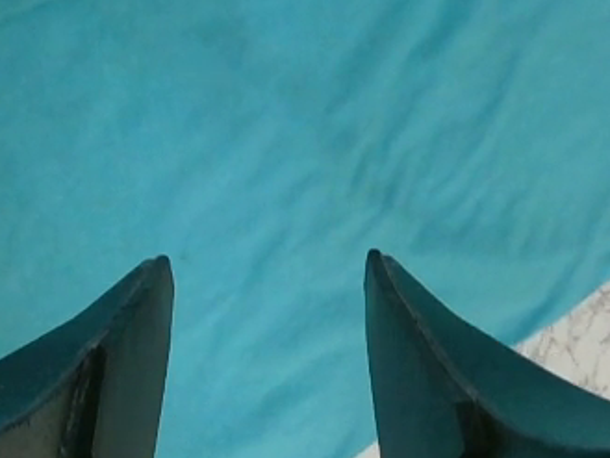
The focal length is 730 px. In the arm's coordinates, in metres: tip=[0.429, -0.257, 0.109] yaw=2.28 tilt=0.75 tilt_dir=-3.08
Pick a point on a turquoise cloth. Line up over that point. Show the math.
Turquoise cloth: at (41, 12)
Where the gripper would land: (121, 164)
Offset right in the image ≈ -0.021 m
Offset up in the image ≈ 0.048 m
Image right, in the arm's axes = (cos(yaw), sin(yaw)) = (cos(2.28), sin(2.28)) = (-0.651, 0.759)
Image up, in the arm's axes = (-sin(yaw), cos(yaw)) = (-0.759, -0.651)
Move = offset right × image right + offset up × image up = -0.021 × (-0.651, 0.759) + 0.048 × (-0.759, -0.651) = (-0.023, -0.047) m
New position = tip + move = (0.429, -0.257) + (-0.023, -0.047) = (0.406, -0.304) m
Length of the move = √((-0.023)² + (-0.047)²) = 0.052 m
Lined up to begin with (within 0.02 m)? 0.052 ≥ 0.02, so no
